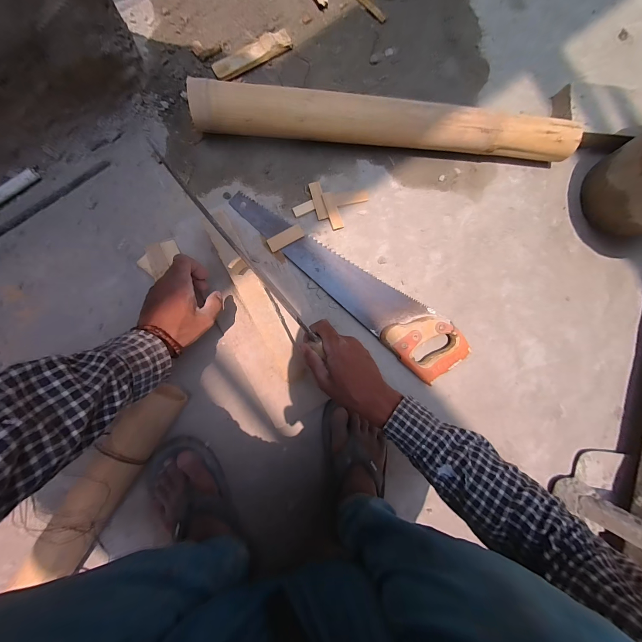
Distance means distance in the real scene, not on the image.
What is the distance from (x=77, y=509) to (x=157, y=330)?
0.302 m

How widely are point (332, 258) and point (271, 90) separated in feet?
0.883

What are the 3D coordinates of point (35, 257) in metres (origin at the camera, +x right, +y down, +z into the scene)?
(-0.450, -0.101, 0.454)

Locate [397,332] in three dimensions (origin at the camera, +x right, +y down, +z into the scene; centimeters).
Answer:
(13.9, 2.2, 52.2)

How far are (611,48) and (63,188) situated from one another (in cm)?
108.9

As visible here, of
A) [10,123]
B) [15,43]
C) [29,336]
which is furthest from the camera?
[29,336]

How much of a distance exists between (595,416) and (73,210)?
1048 millimetres

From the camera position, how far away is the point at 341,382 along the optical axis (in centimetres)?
36.5

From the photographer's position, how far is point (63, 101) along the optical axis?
40.6 centimetres

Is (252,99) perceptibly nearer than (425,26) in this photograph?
Yes

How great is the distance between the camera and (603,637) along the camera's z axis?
0.506ft

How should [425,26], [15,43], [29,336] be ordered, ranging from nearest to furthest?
[15,43] → [29,336] → [425,26]

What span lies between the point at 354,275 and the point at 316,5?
48.4 cm

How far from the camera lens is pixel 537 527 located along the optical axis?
27.5cm

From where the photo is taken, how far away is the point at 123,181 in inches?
18.51

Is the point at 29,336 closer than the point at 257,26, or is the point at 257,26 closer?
the point at 29,336

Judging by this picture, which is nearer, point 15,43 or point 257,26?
point 15,43

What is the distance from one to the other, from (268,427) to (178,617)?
0.848ft

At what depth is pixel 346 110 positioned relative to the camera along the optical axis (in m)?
0.463

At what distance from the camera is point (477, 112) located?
0.493m

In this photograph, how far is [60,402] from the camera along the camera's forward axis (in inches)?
9.06

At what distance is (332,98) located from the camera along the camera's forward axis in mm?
453

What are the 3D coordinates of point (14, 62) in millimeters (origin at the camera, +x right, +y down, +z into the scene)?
(-352, -297, 330)
